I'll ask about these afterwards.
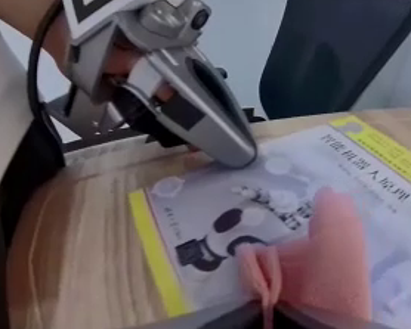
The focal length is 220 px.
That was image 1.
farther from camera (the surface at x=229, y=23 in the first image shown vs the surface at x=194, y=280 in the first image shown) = surface at x=229, y=23 in the first image shown
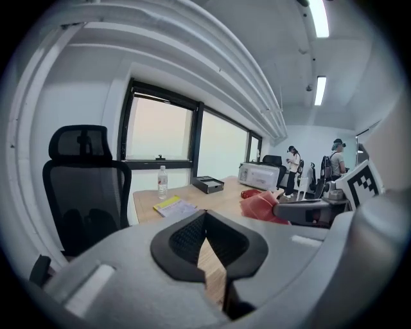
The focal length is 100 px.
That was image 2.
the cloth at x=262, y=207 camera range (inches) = 6.6
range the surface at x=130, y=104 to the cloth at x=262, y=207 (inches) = 48.5
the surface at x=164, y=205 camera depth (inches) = 20.5
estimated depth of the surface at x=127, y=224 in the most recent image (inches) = 14.7
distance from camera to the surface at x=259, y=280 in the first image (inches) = 4.4
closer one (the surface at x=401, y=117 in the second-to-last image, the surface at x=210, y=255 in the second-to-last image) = surface at x=210, y=255 in the second-to-last image
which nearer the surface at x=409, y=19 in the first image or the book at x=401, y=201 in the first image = book at x=401, y=201 in the first image
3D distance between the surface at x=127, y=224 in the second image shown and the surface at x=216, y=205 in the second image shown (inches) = 21.5
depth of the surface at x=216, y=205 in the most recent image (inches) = 24.3
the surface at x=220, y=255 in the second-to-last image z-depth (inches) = 5.0
